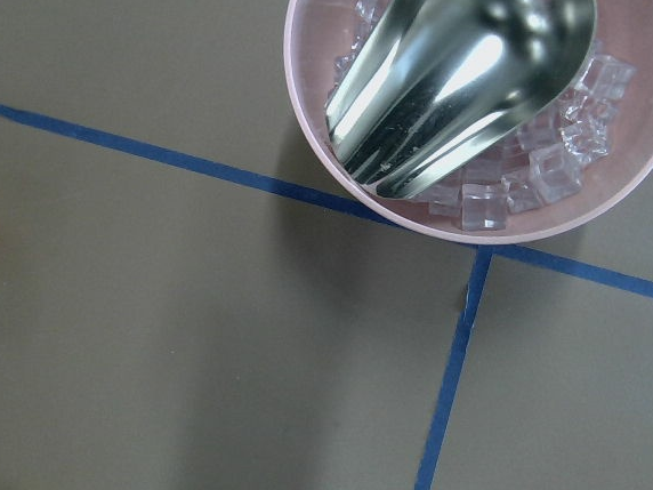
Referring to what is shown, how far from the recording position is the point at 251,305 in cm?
35.0

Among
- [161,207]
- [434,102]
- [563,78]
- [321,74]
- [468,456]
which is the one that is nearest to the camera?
[563,78]

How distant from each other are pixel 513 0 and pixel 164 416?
0.320m

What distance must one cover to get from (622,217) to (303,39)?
234mm

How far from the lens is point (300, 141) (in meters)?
0.359

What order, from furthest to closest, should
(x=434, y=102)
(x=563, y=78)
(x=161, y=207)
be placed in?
1. (x=161, y=207)
2. (x=434, y=102)
3. (x=563, y=78)

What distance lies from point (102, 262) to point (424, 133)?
0.228m

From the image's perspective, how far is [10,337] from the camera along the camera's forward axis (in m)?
0.355

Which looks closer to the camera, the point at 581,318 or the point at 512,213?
the point at 512,213

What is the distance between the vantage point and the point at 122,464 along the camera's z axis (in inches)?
13.53

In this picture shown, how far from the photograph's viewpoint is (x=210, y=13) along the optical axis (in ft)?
1.217

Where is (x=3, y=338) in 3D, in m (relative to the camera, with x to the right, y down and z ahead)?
(-0.216, 0.063, 0.355)

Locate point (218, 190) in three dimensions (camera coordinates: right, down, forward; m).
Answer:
(-0.073, -0.037, 0.358)

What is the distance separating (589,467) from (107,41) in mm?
429

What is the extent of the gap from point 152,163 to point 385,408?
226 mm

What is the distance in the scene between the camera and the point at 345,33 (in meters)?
0.320

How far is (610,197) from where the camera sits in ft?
0.837

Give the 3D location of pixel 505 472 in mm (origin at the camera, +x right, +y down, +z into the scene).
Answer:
(113, 144, 332)

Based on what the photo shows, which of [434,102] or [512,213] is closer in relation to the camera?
[434,102]

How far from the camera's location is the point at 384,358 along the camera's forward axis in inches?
13.47

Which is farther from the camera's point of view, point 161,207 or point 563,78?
point 161,207

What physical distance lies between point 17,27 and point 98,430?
0.285 metres

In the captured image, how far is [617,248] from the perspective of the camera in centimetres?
34.2
